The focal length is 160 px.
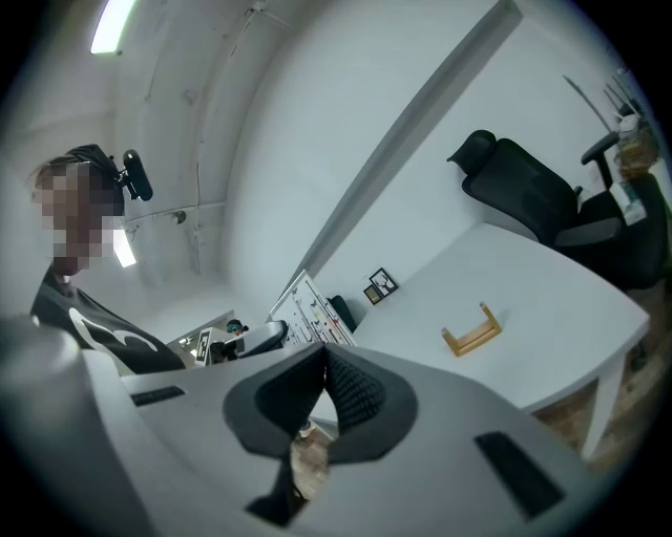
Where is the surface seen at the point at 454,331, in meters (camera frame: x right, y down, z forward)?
(0.295, 0.155, 0.314)

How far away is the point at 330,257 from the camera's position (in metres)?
1.453

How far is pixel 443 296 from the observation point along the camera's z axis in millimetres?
491

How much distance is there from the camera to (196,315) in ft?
7.731

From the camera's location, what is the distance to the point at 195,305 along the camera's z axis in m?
2.434

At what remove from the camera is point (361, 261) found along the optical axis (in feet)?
4.201

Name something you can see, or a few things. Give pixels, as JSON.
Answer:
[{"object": "holder", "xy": [476, 343]}]

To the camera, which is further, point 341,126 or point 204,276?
point 204,276

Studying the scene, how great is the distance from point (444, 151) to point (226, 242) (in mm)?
3004

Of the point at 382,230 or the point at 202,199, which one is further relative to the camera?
the point at 202,199

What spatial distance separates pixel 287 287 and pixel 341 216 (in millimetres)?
1036

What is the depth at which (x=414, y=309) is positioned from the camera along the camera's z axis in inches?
23.93

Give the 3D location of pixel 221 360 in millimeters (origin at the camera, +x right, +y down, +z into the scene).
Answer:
(-170, 142, 194)

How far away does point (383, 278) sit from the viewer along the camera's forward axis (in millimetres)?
1192

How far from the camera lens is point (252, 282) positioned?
2253 mm

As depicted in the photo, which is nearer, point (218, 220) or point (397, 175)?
point (397, 175)

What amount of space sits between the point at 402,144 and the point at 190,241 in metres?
3.329

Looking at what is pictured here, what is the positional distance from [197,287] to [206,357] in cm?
350.6
